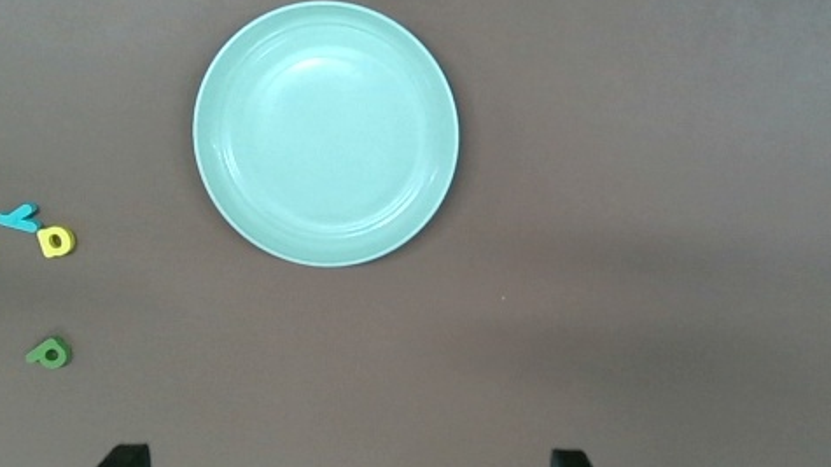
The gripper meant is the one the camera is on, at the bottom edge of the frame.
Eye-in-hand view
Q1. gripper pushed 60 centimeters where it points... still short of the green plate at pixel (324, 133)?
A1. no

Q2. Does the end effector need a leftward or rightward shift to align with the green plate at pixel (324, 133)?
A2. left

